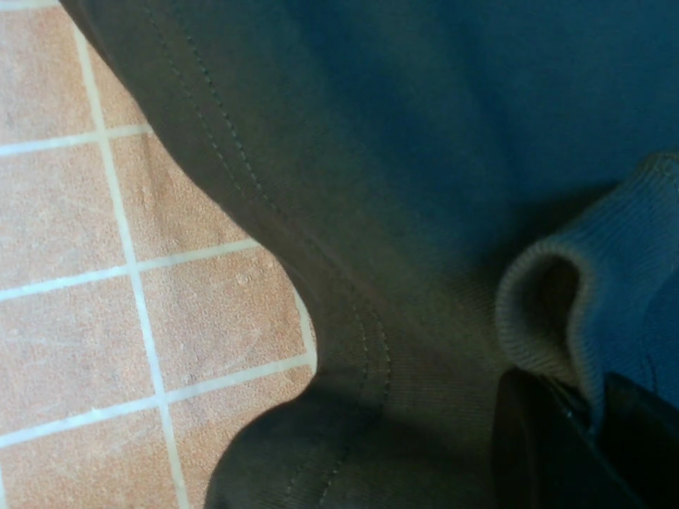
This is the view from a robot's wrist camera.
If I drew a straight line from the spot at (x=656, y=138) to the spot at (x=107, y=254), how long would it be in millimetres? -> 166 millimetres.
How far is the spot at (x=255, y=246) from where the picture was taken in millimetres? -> 195 millimetres.
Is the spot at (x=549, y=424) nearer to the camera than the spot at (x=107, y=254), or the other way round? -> The spot at (x=549, y=424).
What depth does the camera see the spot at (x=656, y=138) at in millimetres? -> 196 millimetres.
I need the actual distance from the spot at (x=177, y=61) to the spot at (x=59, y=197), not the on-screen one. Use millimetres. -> 53 millimetres.
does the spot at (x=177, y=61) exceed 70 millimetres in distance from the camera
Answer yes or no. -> Yes.
